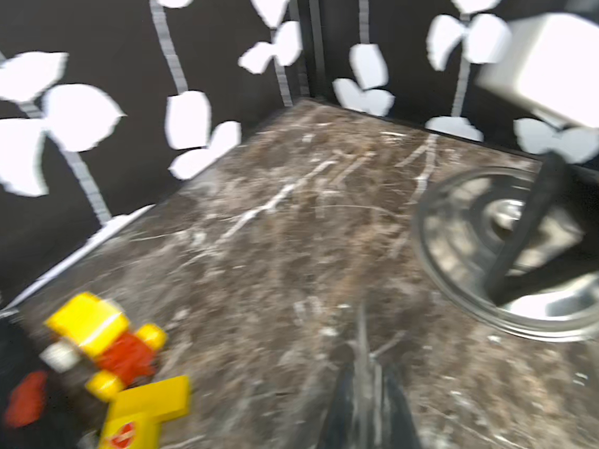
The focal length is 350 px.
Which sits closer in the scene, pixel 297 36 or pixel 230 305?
pixel 230 305

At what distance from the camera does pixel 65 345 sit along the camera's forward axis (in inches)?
15.81

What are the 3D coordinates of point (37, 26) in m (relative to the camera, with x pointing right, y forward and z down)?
(-0.276, 0.424, -0.203)

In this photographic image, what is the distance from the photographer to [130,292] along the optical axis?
1.536 feet

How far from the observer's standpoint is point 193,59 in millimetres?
571

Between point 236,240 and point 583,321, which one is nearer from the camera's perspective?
point 583,321

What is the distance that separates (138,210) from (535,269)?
0.560 m

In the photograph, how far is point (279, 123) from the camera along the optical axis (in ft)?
2.269

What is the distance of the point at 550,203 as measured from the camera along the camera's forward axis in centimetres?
14.6

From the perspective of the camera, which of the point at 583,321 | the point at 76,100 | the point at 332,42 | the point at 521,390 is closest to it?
the point at 521,390

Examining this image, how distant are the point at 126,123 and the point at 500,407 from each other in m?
0.549

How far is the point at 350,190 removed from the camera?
0.526 meters

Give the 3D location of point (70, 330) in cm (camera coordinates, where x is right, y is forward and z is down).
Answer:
(-18.8, 36.0, 8.1)

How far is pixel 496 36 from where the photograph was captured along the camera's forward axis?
1.655 feet

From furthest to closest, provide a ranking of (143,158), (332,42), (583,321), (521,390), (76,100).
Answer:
(332,42) > (143,158) > (76,100) > (583,321) > (521,390)

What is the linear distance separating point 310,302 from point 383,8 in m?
0.509

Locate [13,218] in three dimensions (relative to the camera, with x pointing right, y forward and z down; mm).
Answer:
(-318, 481, -11)

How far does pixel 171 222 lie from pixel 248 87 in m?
0.279

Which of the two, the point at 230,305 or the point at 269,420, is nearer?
the point at 269,420

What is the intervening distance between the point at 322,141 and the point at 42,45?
0.377 meters

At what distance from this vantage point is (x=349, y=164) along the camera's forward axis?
0.570 metres

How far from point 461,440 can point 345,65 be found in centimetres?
65.3

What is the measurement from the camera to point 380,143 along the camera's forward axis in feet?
1.958
